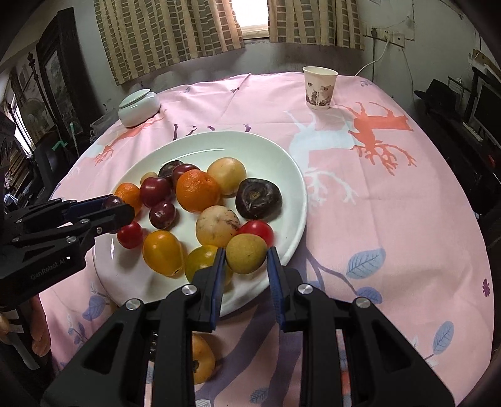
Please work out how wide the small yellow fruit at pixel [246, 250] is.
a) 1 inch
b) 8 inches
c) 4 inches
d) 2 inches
a
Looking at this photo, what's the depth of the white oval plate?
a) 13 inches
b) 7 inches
b
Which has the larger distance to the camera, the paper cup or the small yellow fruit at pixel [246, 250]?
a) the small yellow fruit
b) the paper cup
b
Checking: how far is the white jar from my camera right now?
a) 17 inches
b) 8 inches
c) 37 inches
a
